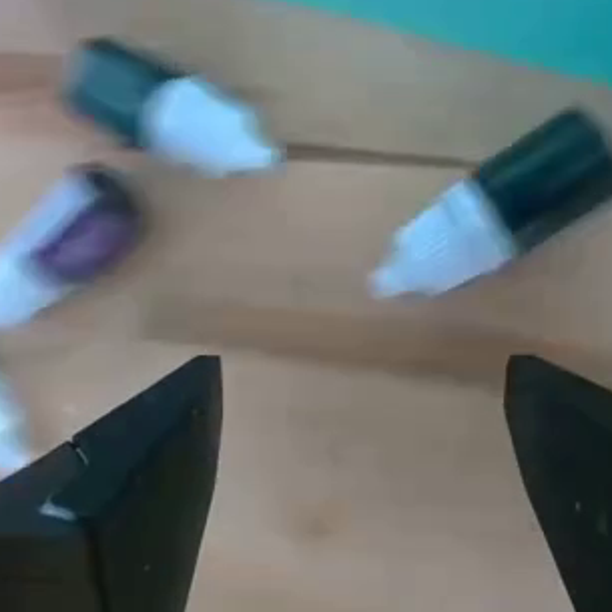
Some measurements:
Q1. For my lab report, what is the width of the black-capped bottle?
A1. 1.7 cm.

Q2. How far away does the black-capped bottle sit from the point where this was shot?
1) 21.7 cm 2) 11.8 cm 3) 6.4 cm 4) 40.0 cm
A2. 2

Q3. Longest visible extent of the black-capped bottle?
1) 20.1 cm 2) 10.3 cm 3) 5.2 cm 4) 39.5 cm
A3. 3

